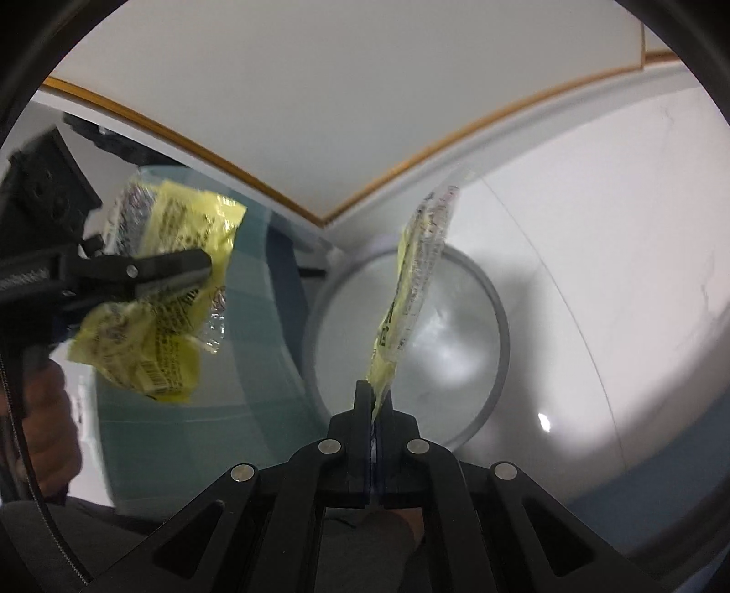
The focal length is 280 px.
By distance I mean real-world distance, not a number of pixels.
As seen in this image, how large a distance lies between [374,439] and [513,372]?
0.359 meters

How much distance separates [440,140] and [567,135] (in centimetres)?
27.9

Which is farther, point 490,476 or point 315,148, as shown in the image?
point 315,148

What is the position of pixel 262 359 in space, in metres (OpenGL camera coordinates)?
(-0.122, -0.048, -0.294)

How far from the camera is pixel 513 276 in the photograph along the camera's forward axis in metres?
0.392

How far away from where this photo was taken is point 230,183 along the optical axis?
11.57 inches

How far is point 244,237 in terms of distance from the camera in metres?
0.359

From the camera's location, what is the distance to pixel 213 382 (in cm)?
22.8

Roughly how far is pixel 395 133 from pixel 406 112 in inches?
1.39

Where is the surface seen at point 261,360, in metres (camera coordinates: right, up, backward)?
(-0.123, -0.049, -0.292)

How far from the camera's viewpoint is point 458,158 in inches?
14.69

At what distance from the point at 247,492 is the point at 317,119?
1.123 ft

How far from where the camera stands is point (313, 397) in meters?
0.255

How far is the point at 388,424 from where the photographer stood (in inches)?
3.51

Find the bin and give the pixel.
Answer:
(497, 319)

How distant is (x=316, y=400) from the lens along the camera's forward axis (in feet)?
0.838

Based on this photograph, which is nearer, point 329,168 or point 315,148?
point 315,148

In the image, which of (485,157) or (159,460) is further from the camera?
(485,157)
